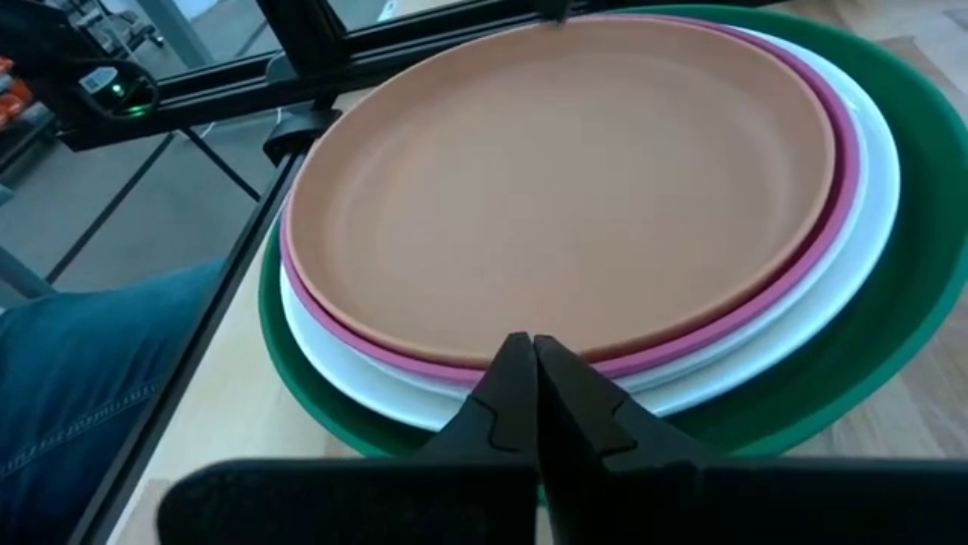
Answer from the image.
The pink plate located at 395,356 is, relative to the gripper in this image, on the left.
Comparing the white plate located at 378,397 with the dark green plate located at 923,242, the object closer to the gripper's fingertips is the white plate.
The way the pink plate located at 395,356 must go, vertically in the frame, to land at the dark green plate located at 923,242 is up.
